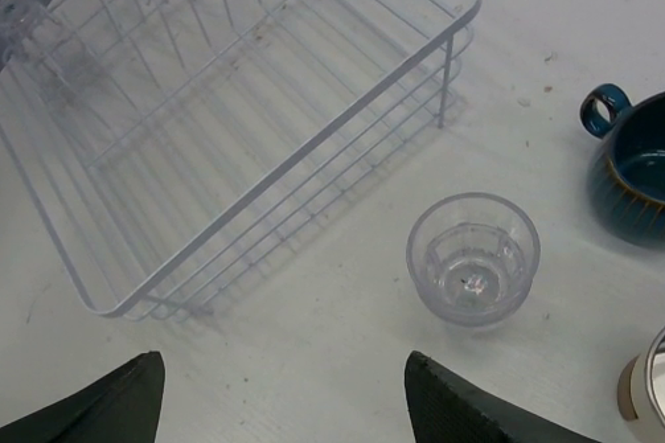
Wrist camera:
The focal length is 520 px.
In this shot, the vertical image direction of the rack at (255, 91) with respect to the dark blue cup is up.
Left/right direction to push the dark blue cup to the rack at (255, 91): left.
